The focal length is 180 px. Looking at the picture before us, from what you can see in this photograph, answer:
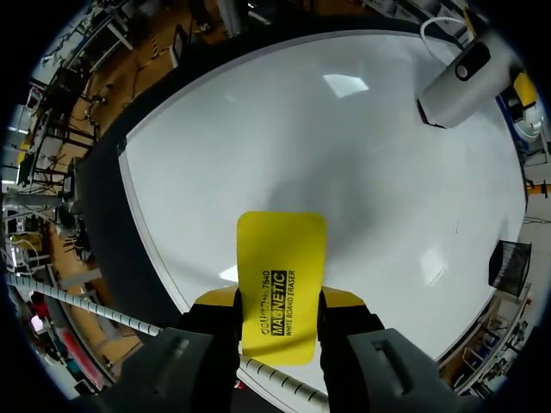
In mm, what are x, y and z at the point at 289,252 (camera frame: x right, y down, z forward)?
(5, 22, 92)

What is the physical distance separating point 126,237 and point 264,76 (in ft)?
0.83

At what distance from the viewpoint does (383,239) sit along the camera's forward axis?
0.508ft

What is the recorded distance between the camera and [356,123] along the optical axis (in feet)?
0.51

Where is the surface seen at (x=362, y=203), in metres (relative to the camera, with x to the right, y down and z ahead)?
(0.076, -0.007, 0.156)

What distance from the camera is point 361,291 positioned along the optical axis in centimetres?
15.6

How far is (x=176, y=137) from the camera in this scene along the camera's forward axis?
0.16m

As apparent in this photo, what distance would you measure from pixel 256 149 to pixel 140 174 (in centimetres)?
14.2

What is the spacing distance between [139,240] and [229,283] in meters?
0.12

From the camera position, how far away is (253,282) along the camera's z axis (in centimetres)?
9.2

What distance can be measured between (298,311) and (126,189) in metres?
0.23

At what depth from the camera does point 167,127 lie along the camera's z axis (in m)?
0.16

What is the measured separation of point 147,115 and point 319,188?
0.23 metres

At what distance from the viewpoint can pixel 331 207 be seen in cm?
15.7

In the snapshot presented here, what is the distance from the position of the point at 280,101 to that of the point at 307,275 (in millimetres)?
159

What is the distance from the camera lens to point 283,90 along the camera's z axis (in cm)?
15.8

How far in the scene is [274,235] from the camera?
9.3cm

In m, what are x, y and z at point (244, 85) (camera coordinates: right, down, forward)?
(-0.038, -0.134, 0.159)
